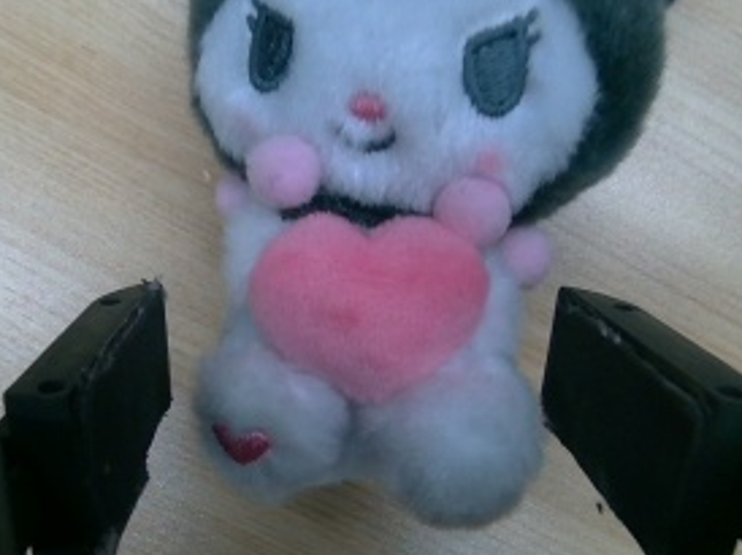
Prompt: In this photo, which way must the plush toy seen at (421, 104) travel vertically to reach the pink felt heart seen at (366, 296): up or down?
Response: Down

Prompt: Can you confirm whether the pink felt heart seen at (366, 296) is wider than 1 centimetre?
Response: Yes

